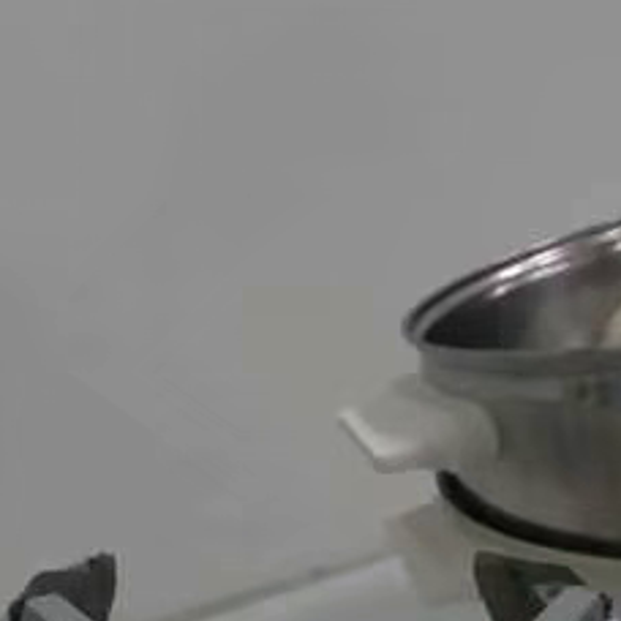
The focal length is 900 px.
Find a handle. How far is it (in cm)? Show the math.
Position in the image: (420, 428)
Edge pixels: (345, 430), (489, 415)
Span in the image = √((489 − 345)² + (430 − 415)²) = 145 px
True span ≈ 5.8 cm
Depth = focal length × true span / span in the image = 900 × 5.8 / 145 = 36.0 cm
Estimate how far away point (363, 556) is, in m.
0.696
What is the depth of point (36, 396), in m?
0.654
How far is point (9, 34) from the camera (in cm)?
60.7
